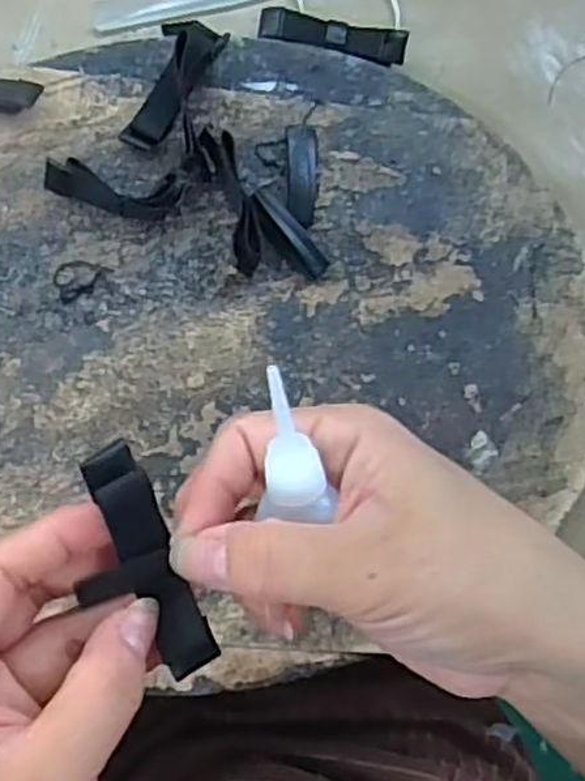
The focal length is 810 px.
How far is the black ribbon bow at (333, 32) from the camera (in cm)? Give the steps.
Edge pixels: (259, 22), (405, 50)
Real size ≈ 7.3 cm
Size in the image = sqrt((405 - 259)^2 + (50 - 22)^2) = 149 px
Depth = focal length * real size / size in the image = 810 * 7.3 / 149 = 39.7 cm
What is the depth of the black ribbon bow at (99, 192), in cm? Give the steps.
Edge pixels: (44, 178), (181, 198)
Real size ≈ 6.0 cm
Size in the image = sqrt((181 - 44)^2 + (198 - 178)^2) = 138 px
Depth = focal length * real size / size in the image = 810 * 6.0 / 138 = 35.2 cm
